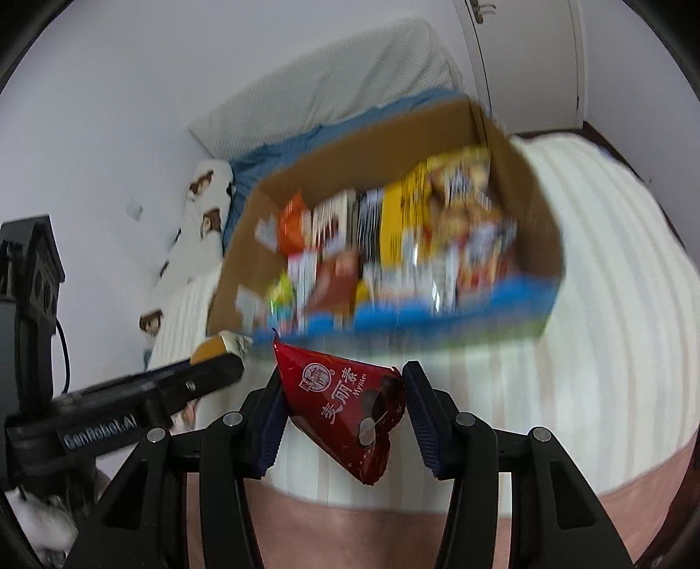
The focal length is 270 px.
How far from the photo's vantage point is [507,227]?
0.246m

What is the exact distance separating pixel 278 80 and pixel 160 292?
1149mm

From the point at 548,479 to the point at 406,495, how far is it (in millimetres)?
236

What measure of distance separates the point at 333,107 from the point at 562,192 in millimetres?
1301

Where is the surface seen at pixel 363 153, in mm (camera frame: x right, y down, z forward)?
(17, -217, 352)

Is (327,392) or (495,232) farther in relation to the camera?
(495,232)

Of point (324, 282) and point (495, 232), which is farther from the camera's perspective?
point (324, 282)

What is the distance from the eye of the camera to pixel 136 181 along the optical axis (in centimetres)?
78.5

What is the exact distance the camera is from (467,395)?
23.4 centimetres

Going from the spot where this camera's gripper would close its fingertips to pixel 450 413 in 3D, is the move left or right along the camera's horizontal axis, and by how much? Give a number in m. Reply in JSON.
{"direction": "right", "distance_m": 0.032}

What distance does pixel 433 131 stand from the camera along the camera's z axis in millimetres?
306

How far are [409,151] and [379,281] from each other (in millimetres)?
203

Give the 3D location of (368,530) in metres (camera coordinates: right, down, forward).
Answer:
(0.018, 0.267, 0.225)

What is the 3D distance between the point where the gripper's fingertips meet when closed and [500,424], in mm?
183

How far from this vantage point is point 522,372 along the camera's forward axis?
0.218 metres

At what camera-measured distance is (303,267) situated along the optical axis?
37.8cm

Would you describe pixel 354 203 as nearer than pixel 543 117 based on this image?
Yes

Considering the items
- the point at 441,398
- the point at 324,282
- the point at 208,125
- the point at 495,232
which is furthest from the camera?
the point at 208,125

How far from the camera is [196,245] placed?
3.067ft

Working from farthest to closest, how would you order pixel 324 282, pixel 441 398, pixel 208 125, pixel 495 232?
pixel 208 125
pixel 324 282
pixel 495 232
pixel 441 398

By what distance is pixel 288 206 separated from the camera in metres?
0.418

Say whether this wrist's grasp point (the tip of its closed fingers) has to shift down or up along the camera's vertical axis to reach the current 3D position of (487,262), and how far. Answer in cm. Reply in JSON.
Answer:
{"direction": "up", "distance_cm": 7.5}

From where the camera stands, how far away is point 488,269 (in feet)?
0.795

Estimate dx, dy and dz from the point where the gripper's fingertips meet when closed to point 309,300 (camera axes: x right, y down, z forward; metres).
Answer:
(-0.057, -0.037, 0.216)

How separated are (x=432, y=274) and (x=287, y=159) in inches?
45.81

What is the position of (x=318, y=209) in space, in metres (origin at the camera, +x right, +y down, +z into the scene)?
(-0.057, -0.153, 0.426)
